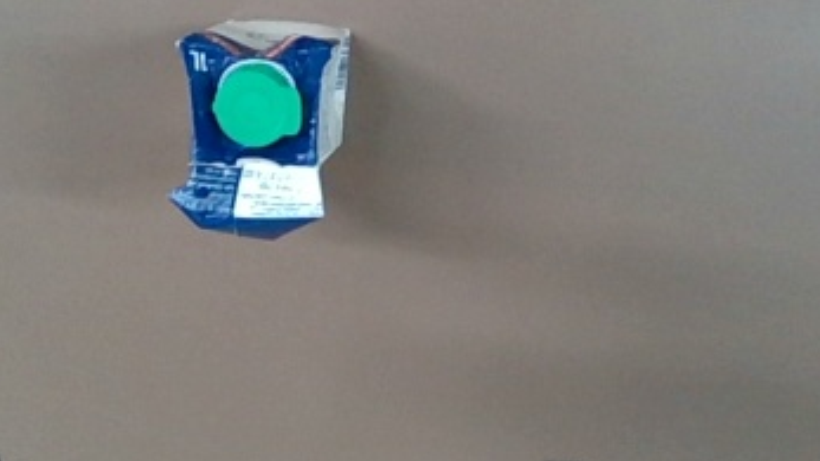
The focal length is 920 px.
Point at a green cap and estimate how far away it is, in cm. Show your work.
Pixel: (258, 107)
Opposite edges: (213, 104), (301, 104)
Size in pixels = 301 - 213 = 88 px
Physical size ≈ 3.3 cm
Distance from the camera = focal length × physical size / size in pixels = 920 × 3.3 / 88 = 34.5 cm
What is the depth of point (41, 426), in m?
0.59
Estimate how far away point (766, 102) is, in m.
0.54
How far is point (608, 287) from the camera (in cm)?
56.6
